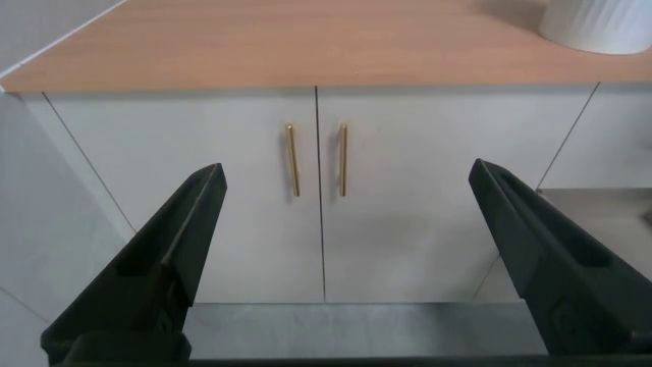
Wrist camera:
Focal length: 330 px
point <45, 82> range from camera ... 16.6 inches.
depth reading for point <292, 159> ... 20.7 inches.
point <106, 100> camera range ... 17.7 inches.
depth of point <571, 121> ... 18.6 inches.
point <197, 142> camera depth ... 20.1 inches.
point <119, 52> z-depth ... 18.3 inches.
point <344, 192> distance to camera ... 22.4 inches.
